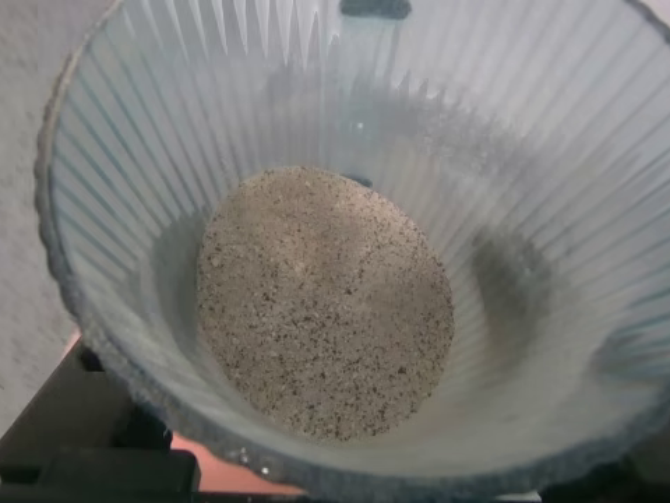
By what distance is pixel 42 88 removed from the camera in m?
0.32

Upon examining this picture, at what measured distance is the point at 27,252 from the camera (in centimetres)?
28.3

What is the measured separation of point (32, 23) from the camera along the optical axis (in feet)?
1.09

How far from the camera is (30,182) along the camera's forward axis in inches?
11.68

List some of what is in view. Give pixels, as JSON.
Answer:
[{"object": "cup", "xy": [529, 266]}, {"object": "pink bowl", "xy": [229, 468]}]

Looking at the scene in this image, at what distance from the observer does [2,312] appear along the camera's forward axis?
267mm

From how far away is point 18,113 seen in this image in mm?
308

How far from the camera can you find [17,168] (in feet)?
0.97
